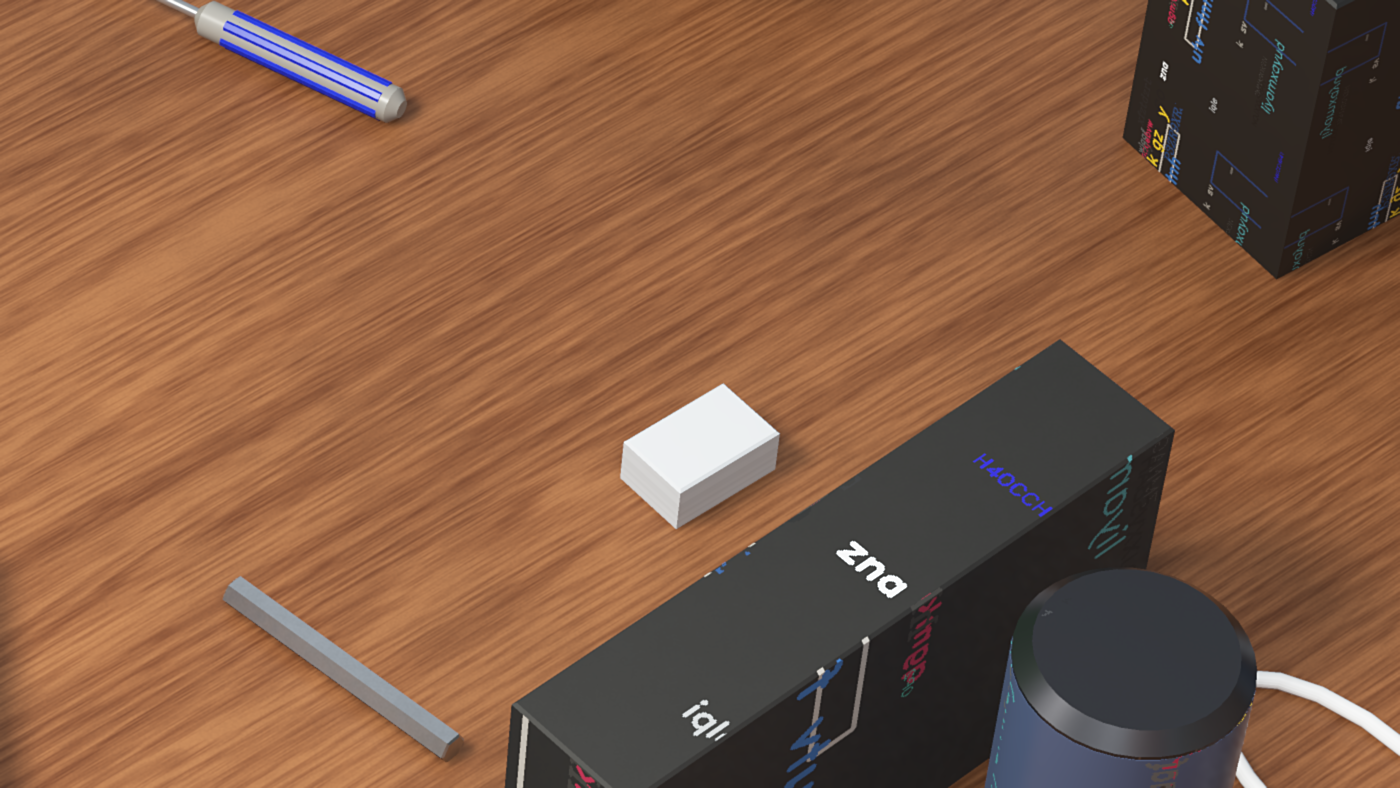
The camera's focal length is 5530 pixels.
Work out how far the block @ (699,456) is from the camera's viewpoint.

From the viewpoint of this photo, the block @ (699,456) is 1.37 metres away.

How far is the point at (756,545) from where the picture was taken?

From the viewpoint of this photo, the point at (756,545) is 1.26 metres away.

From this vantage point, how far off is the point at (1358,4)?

The z-distance from the camera to the point at (1358,4) is 1.38 metres.

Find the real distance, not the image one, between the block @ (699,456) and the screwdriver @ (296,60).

Measured in 3D, the distance from the block @ (699,456) to the screwdriver @ (296,60) is 0.17 metres.

